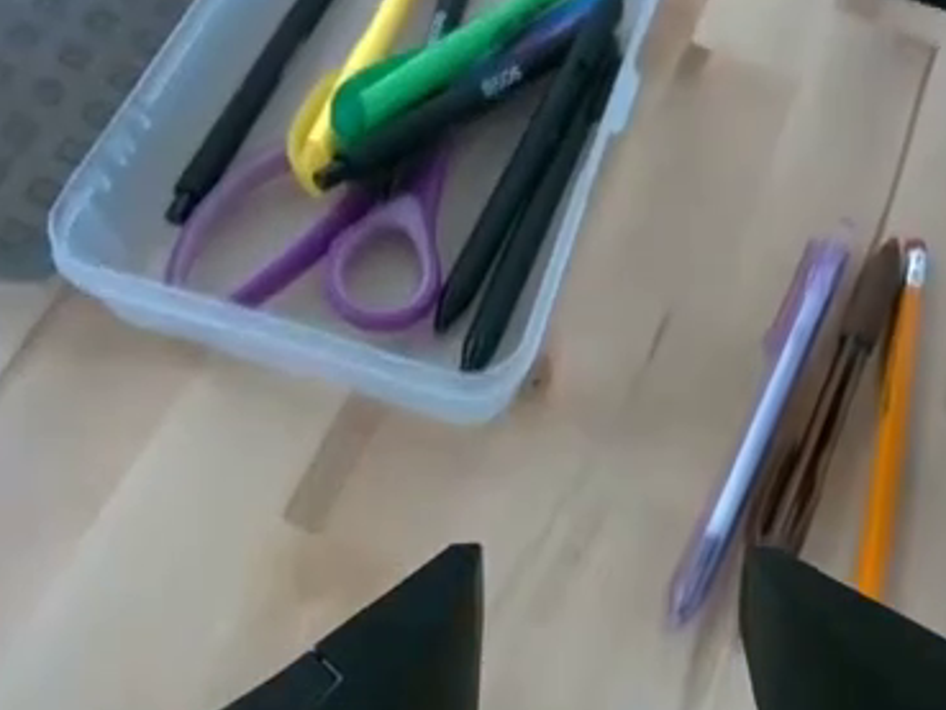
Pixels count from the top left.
[request] The green marker at pixel (408, 78): lateral and vertical shift needed to align the TCP? Tell me briefly.
[reply] The move is 0.054 metres to the left and 0.075 metres up.
[request] For the next grasp on the orange pencil at pixel (916, 257), shift left or shift right? Tell me briefly.
[reply] Going by the photo, right.
[request] Figure out the distance from the fingertips to the black pen at pixel (219, 147). Tell me briefly.
[reply] Estimated at 0.236 metres.
[request] What is the remaining forward travel for the fingers to reach the green marker at pixel (408, 78)? Tell me briefly.
[reply] 0.202 metres.
[request] what is distance of the orange pencil at pixel (916, 257) to the camera
Tell me briefly.
[reply] Around 0.293 metres.
